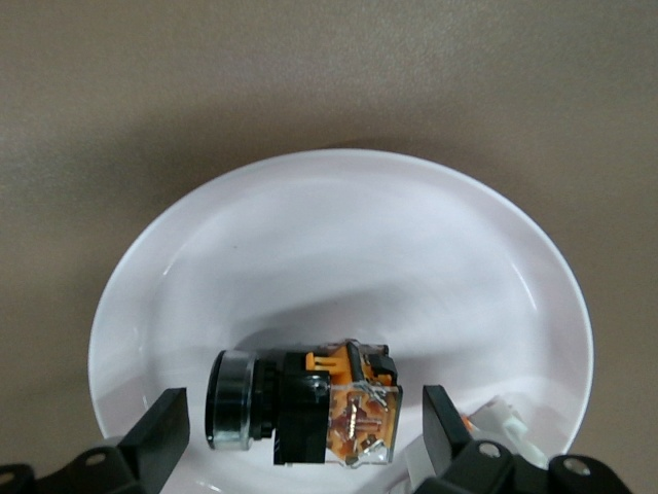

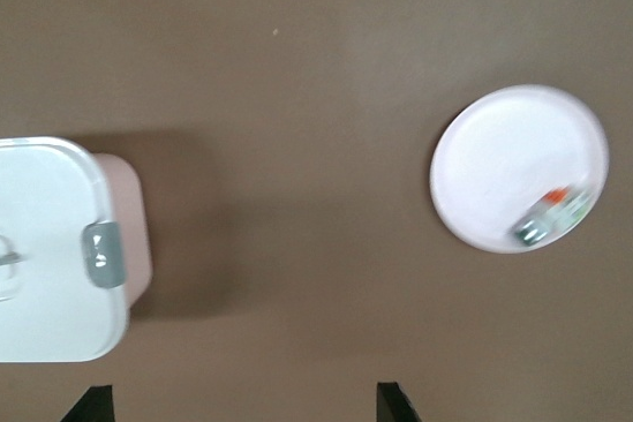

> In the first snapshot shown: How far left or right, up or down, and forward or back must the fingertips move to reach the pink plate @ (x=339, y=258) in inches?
0.5 in right; 2.3 in up; 0.3 in back
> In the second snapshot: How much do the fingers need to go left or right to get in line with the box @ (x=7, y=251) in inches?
10.3 in left
